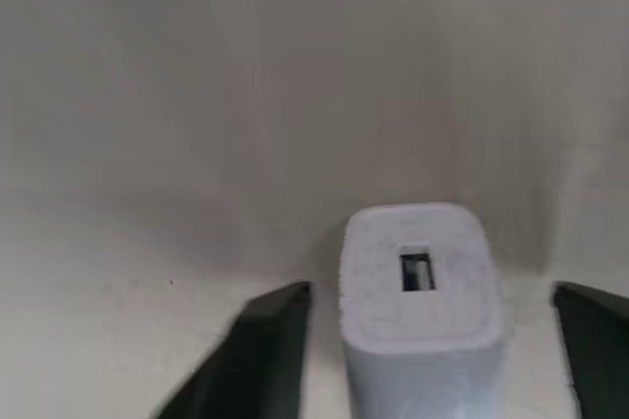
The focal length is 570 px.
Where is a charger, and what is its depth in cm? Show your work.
Position in the image: (421, 359)
Edge pixels: (347, 379), (501, 370)
Size in pixels = sqrt((501 - 347)^2 + (379 - 370)^2) = 154 px
True size ≈ 2.3 cm
Distance from the camera = focal length * true size / size in pixels = 570 * 2.3 / 154 = 8.5 cm
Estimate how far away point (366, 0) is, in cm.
8.4
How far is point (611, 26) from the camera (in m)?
0.09
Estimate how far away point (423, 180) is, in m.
0.10
